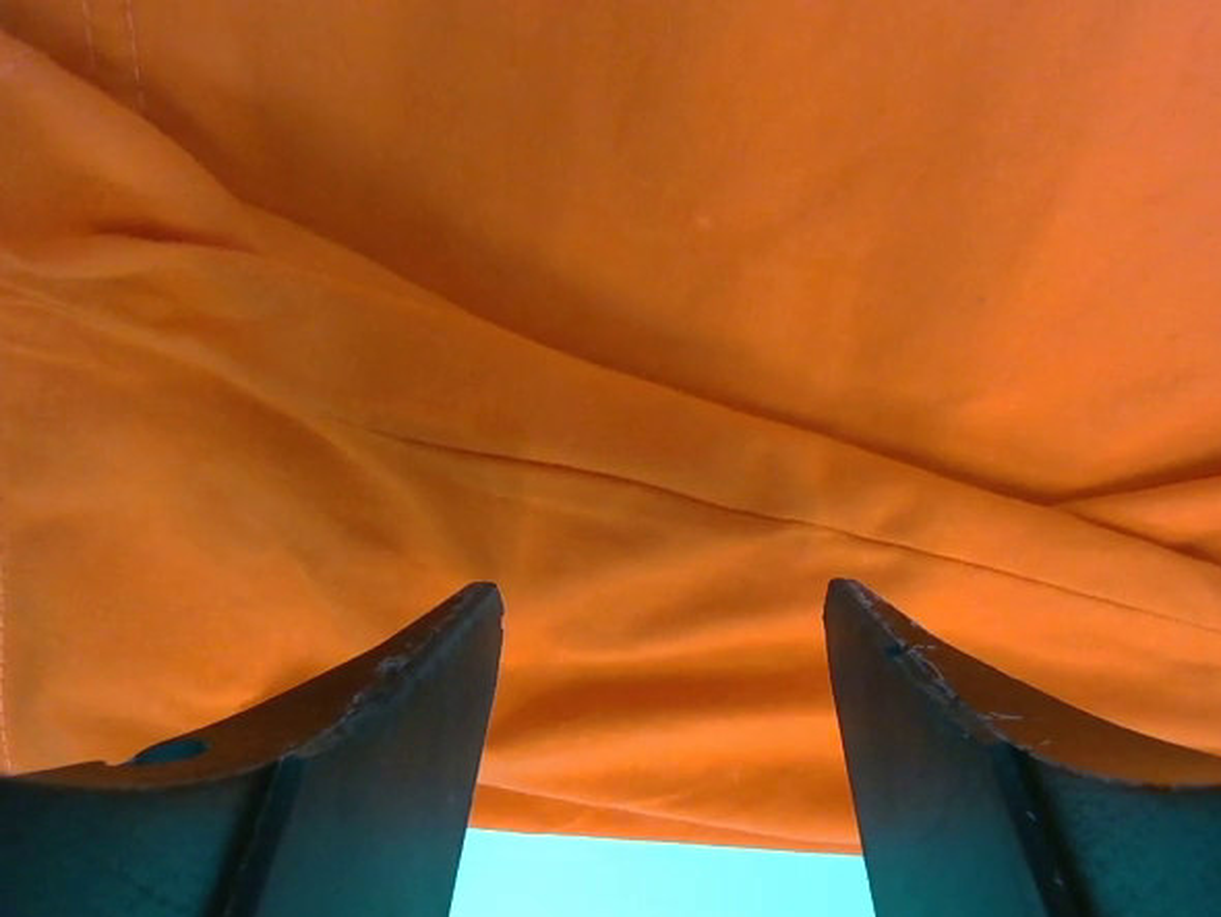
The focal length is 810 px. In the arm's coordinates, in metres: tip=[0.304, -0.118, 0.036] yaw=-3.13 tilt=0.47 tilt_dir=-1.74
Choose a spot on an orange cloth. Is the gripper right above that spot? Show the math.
Orange cloth: pixel (669, 315)
Going straight down, the gripper lands at: (651, 549)
Gap right in the image ≈ 0.005 m
Gap up in the image ≈ 0.048 m
Image right, in the arm's axes = (cos(yaw), sin(yaw)) = (cos(-3.13), sin(-3.13)) = (-1.000, -0.012)
Image up, in the arm's axes = (-sin(yaw), cos(yaw)) = (0.012, -1.000)
Move = gap right · image right + gap up · image up = 0.005 · (-1.000, -0.012) + 0.048 · (0.012, -1.000) = (-0.004, -0.048) m
Goal = tip + move = (0.304, -0.118) + (-0.004, -0.048) = (0.300, -0.166) m
Distance to move = √((-0.004)² + (-0.048)²) = 0.048 m
Lined up (within 0.02 m)? 0.048 ≥ 0.02, so no
